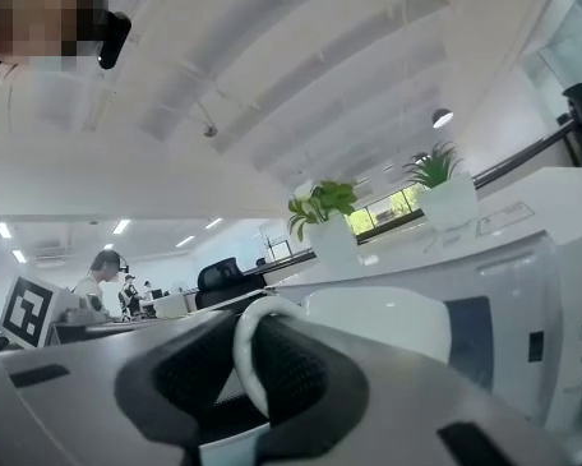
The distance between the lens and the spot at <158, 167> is 8.2 feet.
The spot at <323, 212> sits 1.0 feet from the camera.
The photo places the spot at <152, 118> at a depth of 6.9 feet.
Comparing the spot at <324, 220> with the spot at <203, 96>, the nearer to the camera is the spot at <324, 220>.
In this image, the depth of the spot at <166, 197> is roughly 8.5 feet.
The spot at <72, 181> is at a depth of 4.5 feet.
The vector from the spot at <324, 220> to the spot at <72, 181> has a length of 9.7 feet.
